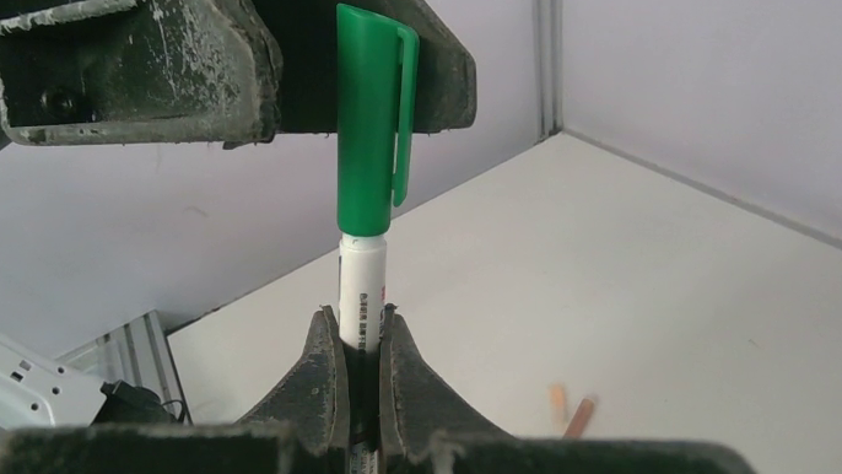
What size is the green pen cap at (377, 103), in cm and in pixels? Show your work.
Actual span: about 4.0 cm
Edge pixels: (377, 13), (378, 234)
Span in the image = sqrt((378 - 377)^2 + (234 - 13)^2) = 221 px
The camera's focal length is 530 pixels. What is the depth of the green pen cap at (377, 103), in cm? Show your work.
Distance from the camera = focal length * actual span / span in the image = 530 * 4.0 / 221 = 9.6 cm
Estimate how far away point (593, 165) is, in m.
0.80
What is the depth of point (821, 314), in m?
0.52
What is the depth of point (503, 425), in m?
0.51
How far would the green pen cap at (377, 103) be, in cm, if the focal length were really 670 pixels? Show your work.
Distance from the camera = focal length * actual span / span in the image = 670 * 4.0 / 221 = 12.1 cm
